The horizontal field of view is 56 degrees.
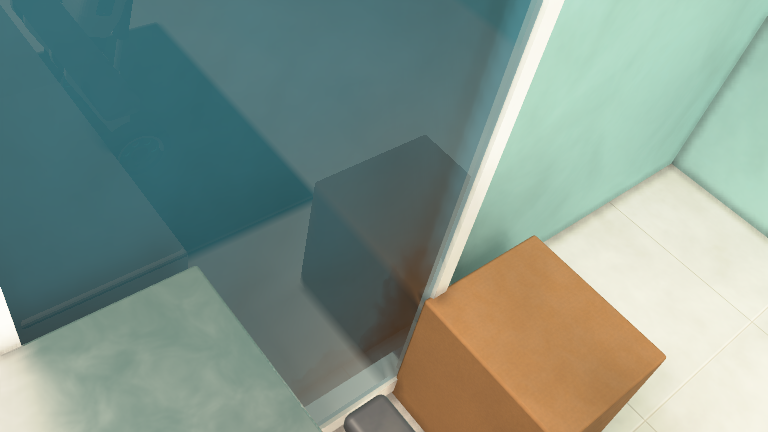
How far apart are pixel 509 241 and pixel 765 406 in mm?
876

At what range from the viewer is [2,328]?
2.538ft

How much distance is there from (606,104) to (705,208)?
3.210 ft

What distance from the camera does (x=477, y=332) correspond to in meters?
1.57

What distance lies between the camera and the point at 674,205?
8.588 ft

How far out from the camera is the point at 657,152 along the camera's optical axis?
254.5 cm

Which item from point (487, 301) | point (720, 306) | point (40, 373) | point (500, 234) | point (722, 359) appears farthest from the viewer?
point (720, 306)

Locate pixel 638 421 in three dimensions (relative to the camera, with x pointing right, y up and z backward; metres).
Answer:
(0.700, -0.565, -1.984)

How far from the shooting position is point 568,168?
2047mm

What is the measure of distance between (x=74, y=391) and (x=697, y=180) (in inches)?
97.64

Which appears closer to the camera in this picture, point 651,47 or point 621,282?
point 651,47

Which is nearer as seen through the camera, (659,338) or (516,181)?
(516,181)

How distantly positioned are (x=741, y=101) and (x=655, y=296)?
2.492 feet

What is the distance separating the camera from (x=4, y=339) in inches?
31.00

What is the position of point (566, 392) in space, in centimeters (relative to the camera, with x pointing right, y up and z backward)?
(38.2, -36.9, -150.9)

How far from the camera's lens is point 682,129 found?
2555mm

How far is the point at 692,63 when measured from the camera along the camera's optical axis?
84.05 inches

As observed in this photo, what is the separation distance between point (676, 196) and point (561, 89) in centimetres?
122.5

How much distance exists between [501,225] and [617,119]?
448mm

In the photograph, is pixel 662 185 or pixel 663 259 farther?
pixel 662 185

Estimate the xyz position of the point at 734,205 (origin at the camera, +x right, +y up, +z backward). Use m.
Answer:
(1.282, 0.038, -2.641)

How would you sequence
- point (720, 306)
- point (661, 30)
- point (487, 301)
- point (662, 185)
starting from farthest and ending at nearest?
1. point (662, 185)
2. point (720, 306)
3. point (661, 30)
4. point (487, 301)

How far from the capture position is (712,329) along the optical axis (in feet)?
7.40
